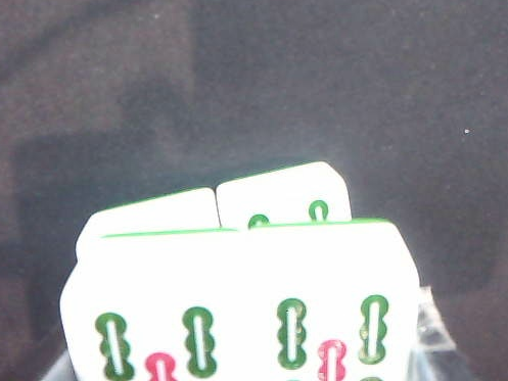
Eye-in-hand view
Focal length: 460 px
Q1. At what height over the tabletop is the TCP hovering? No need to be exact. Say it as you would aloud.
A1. forty-five millimetres

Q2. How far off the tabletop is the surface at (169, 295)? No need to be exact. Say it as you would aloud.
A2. forty-five millimetres

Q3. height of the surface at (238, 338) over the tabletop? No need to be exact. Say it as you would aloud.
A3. forty-eight millimetres

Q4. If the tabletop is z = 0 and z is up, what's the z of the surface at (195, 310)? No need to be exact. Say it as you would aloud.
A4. forty-six millimetres

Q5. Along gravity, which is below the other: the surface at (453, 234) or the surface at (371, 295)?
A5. the surface at (453, 234)

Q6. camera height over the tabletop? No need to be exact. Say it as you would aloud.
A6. one hundred thirty millimetres

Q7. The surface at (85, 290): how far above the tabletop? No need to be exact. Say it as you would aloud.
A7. forty-two millimetres

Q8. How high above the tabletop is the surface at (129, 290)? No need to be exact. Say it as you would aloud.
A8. forty-four millimetres

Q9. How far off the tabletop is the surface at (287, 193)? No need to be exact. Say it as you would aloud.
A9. seventeen millimetres

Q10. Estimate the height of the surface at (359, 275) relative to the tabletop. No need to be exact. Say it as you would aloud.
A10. fifty-one millimetres

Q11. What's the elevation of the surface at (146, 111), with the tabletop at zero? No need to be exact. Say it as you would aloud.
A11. zero millimetres

